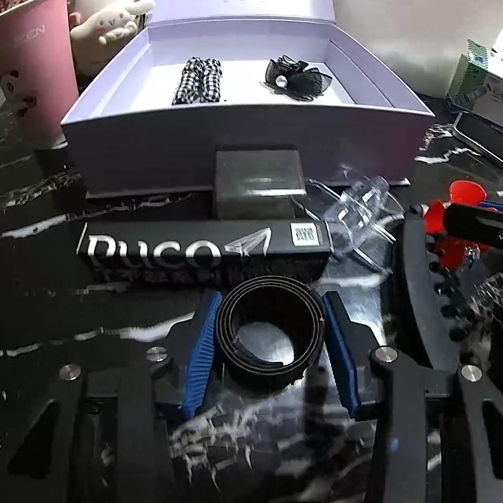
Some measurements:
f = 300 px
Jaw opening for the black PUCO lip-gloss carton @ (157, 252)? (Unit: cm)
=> 3.0
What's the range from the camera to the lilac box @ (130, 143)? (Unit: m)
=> 0.147
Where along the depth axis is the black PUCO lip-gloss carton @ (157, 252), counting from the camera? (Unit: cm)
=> 12.1
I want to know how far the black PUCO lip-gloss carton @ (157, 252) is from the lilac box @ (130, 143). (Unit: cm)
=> 6.8
